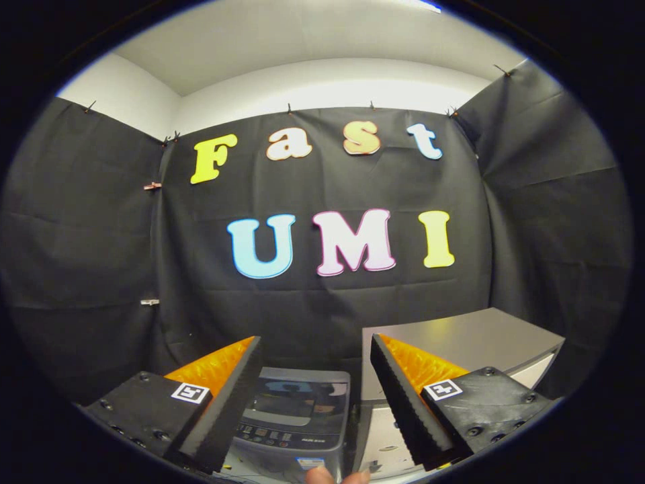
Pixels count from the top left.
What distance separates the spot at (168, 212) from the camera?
Somewhere near 0.998 m.
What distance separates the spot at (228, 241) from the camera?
Somewhere near 0.978 m.
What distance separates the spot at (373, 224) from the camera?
Somewhere near 0.971 m.
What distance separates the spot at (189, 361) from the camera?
Somewhere near 0.876 m.
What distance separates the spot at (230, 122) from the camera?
Somewhere near 1.109 m.
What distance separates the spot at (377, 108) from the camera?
Somewhere near 1.074 m.
